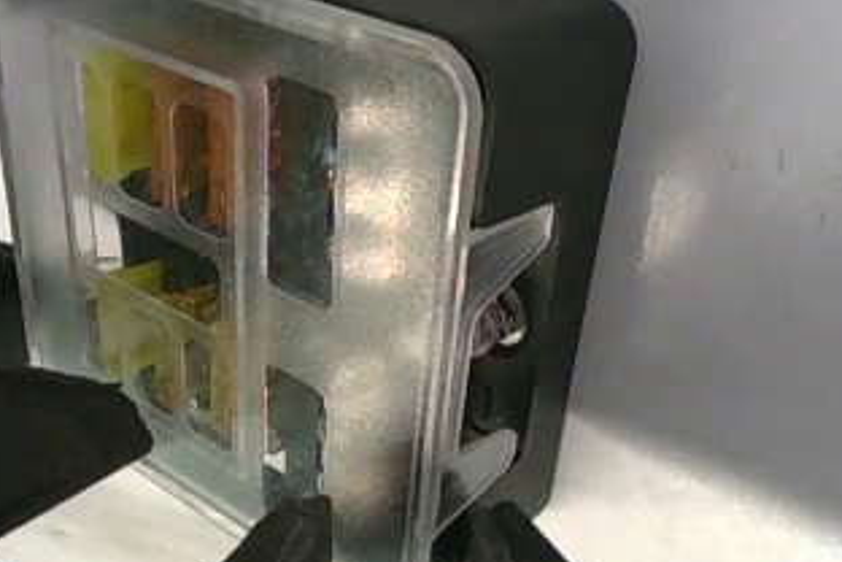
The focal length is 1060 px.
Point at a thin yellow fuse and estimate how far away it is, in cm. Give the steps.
Pixel: (114, 82)
Edges: (117, 52), (117, 185)
Size in the image = 185 - 52 = 133 px
Physical size ~ 1.9 cm
Distance = focal length * physical size / size in the image = 1060 * 1.9 / 133 = 15.1 cm
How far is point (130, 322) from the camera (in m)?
0.164
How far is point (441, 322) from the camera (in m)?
0.126
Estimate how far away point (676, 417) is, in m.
0.154
